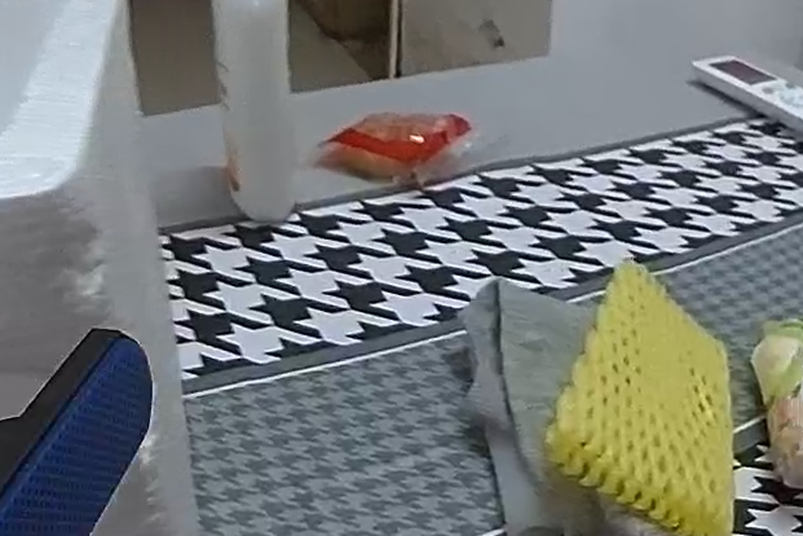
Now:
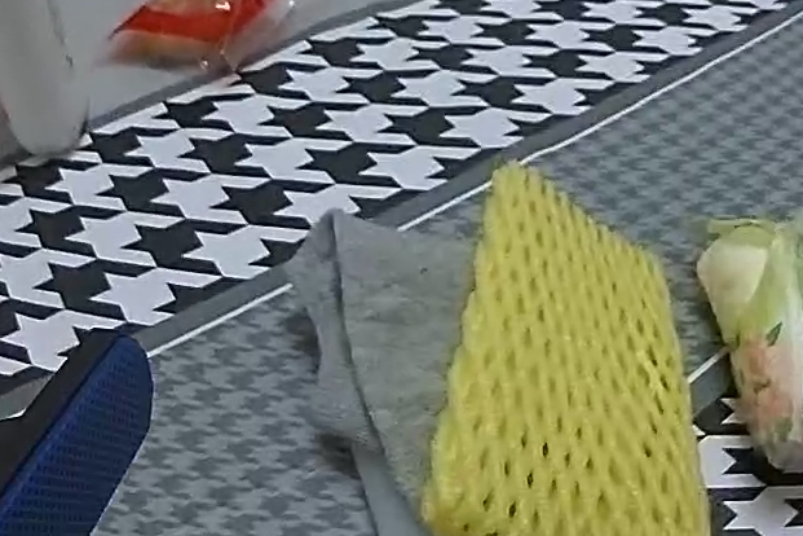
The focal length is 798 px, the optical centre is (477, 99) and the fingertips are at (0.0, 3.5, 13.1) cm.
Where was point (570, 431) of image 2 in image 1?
[646, 418]
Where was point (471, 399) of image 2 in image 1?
[587, 379]
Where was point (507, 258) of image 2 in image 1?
[619, 313]
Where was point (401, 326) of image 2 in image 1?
[539, 353]
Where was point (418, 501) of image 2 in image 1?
[535, 455]
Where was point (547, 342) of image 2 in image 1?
[639, 367]
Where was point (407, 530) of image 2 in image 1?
[521, 483]
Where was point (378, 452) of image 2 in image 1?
[510, 430]
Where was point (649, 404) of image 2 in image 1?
[703, 422]
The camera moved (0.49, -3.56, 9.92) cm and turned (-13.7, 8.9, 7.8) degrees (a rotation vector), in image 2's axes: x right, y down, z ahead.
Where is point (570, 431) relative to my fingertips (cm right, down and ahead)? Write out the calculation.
In image 1: (646, 418)
Lens distortion: noticeable, but triangulation still works here
Without the rotation = (646, 418) rotated by (13.7, -8.9, -7.8) degrees = (539, 193)
Shift in y = 193 − 431 = -238 px
Pixels from centre = 193 − 99 = 94 px
Depth = (focal length × move down − pixels from centre × move ahead) / shift = (798 × (-3.56) − 94 × 9.92) / (-238) = (-2840.88 − 932.48) / (-238) = -3773.36 / (-238) = 15.9 cm
Right of the camera ≈ 2.0 cm
Down from the camera ≈ 7.0 cm
From the fingertips = (right, down, depth) − fingertips = (2.0, 7.0, 15.9) − (0.0, 3.5, 13.1) = (2.0, 3.5, 2.8) cm
Between the fingers? no
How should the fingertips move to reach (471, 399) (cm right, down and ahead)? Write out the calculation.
In image 1: (587, 379)
Lens distortion: small
Without the rotation = (587, 379) rotated by (13.7, -8.9, -7.8) degrees = (482, 168)
Shift in y = 168 − 399 = -231 px
Pixels from centre = 168 − 99 = 69 px
Depth = (focal length × move down − pixels from centre × move ahead) / shift = (798 × (-3.56) − 69 × 9.92) / (-231) = (-2840.88 − 684.48) / (-231) = -3525.36 / (-231) = 15.3 cm
Right of the camera ≈ -0.1 cm
Down from the camera ≈ 6.0 cm
From the fingertips = (right, down, depth) − fingertips = (-0.1, 6.0, 15.3) − (0.0, 3.5, 13.1) = (-0.1, 2.5, 2.2) cm
Between the fingers? no
